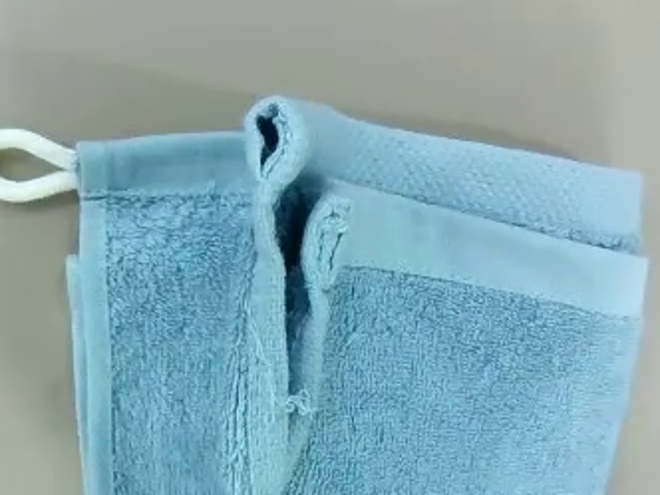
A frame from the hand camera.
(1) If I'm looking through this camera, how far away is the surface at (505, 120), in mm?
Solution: 224 mm
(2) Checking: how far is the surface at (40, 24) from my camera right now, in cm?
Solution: 19.3 cm
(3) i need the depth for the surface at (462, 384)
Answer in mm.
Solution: 198 mm
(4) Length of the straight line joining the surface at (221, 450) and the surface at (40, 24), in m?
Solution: 0.134 m
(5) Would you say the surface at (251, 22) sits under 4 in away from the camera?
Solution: No
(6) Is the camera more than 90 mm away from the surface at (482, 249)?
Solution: Yes
